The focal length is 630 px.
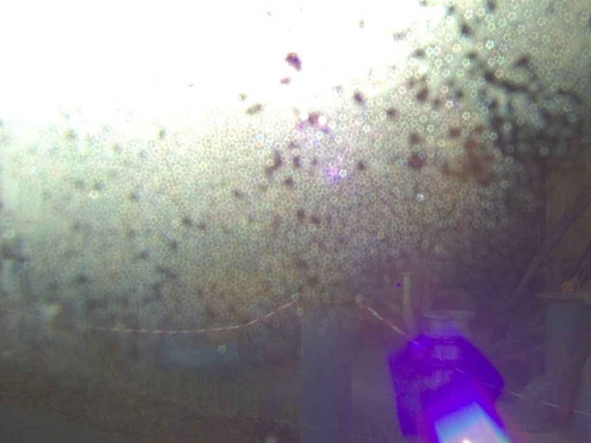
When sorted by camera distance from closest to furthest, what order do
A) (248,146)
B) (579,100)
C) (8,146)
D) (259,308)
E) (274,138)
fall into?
(259,308) → (8,146) → (579,100) → (274,138) → (248,146)

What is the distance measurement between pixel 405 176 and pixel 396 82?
6989mm

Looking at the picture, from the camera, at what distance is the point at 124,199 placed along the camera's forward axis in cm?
1244

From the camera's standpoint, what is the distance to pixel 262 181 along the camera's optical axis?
15.3 meters

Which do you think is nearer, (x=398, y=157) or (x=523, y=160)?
(x=523, y=160)

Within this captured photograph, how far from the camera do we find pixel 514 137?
1778 centimetres

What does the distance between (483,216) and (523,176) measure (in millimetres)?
1705

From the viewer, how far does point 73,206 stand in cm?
1169

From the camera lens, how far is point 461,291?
9744mm

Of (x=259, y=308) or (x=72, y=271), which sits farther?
(x=72, y=271)

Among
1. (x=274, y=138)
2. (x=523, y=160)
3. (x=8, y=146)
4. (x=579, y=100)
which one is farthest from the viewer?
(x=274, y=138)

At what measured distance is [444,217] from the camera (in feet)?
64.7

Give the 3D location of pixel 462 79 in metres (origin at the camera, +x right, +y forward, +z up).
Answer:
(3.66, 13.34, 2.97)

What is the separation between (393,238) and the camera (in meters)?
19.2

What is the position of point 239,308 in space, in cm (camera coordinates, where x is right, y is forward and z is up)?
(-63, 736, -97)

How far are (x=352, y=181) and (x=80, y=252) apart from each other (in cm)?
1457

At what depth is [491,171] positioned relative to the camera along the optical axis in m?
18.8

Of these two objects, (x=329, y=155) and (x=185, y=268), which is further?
(x=329, y=155)

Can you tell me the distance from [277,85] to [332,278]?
7.06 meters

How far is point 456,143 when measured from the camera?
757 inches

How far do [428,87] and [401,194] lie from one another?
731 cm

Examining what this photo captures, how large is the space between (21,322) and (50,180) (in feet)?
14.1

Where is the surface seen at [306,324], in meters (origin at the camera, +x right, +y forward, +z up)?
(0.15, 7.62, -1.20)
